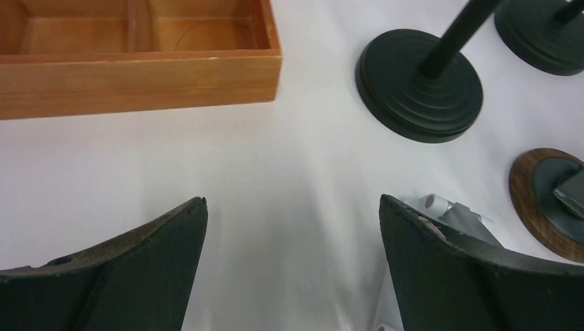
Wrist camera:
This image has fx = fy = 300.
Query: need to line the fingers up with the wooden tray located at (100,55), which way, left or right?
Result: Left
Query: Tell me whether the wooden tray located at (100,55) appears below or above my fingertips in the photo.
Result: Above
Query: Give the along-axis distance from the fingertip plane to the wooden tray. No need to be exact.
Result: ~7 centimeters
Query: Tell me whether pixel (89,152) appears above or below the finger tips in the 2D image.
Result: Above
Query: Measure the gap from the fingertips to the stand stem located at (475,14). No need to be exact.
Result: ~17 centimeters
